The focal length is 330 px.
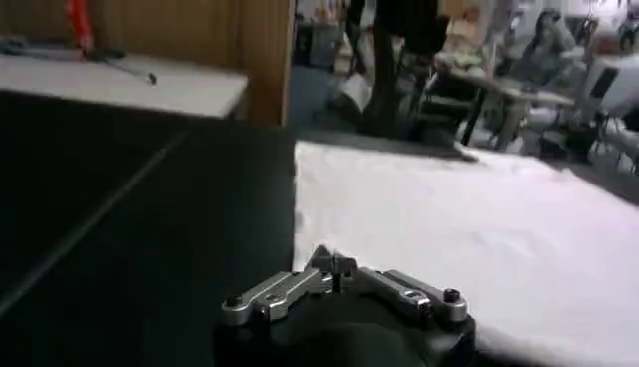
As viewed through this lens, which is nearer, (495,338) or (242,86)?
(495,338)

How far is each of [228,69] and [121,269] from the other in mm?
1036

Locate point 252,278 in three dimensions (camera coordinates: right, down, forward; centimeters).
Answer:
(-6.3, 9.2, 32.0)

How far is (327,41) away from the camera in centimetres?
599.8

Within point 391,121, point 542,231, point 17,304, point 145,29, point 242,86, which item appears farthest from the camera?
point 391,121

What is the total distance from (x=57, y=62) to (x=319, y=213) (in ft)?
3.364

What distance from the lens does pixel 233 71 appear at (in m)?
1.179

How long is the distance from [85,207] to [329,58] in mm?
6190

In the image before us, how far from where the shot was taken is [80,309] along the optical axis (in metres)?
0.263

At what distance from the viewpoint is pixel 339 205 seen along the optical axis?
44.8cm

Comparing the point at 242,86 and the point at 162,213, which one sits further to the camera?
the point at 242,86

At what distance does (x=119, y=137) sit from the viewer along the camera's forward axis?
0.551 meters

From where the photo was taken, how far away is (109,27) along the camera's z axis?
4.215 feet

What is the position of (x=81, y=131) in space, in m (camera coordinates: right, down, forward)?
(-0.397, -0.088, 0.549)

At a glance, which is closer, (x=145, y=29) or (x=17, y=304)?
(x=17, y=304)

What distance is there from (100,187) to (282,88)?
31.47 inches

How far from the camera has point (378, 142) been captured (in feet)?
2.242

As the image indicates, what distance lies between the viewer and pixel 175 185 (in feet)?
1.448

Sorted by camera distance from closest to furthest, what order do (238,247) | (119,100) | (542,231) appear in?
(238,247) → (542,231) → (119,100)

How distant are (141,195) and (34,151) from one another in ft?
0.678

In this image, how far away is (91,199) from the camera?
1.276ft

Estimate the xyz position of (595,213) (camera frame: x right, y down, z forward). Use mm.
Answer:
(443, 48, 521)

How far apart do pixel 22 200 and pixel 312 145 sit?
1.391ft
